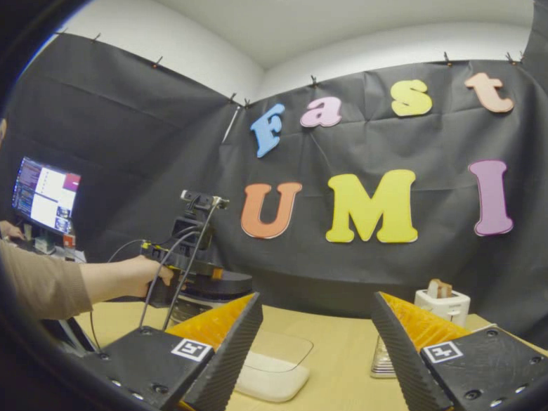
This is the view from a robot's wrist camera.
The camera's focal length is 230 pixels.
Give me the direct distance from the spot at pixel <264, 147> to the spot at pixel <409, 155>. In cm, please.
79.6 centimetres
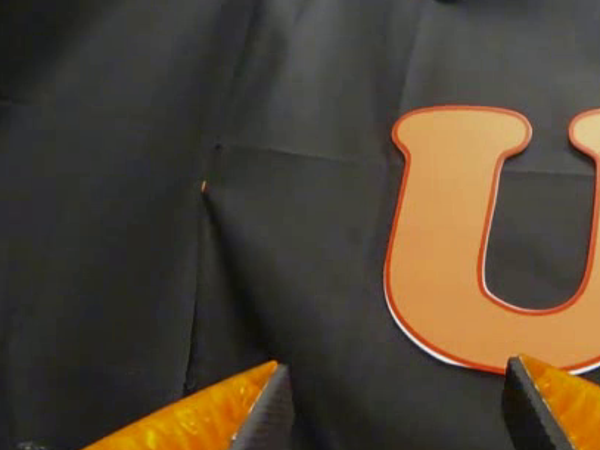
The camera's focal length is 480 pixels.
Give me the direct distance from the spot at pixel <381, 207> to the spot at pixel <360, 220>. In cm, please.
2.7 centimetres
